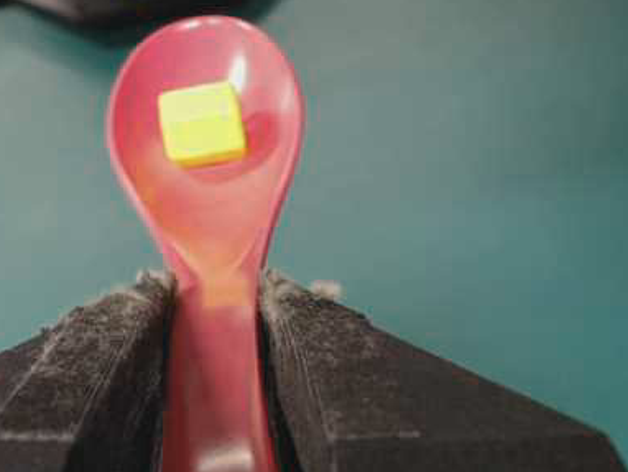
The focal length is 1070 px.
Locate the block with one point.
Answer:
(203,124)

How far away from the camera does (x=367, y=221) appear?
517 mm

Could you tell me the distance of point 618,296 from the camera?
0.475 m

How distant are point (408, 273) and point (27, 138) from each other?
0.756 feet

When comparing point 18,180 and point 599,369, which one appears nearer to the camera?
point 599,369

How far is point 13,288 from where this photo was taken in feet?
1.666

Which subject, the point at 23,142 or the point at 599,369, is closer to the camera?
the point at 599,369

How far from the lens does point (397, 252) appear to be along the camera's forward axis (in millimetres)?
503

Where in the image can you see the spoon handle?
(217, 436)

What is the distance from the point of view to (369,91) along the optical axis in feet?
1.906

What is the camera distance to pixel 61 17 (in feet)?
2.052

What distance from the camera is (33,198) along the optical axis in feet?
1.802

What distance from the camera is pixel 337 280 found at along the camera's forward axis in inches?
19.43

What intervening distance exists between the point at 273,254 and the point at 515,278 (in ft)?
0.366

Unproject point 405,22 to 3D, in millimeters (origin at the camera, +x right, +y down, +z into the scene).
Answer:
(52, -122, 618)

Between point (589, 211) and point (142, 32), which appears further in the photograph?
point (142, 32)

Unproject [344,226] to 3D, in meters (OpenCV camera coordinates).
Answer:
(0.015, -0.005, 0.517)

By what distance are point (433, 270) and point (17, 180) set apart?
0.743 ft

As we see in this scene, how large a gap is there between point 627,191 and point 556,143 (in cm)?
4.5
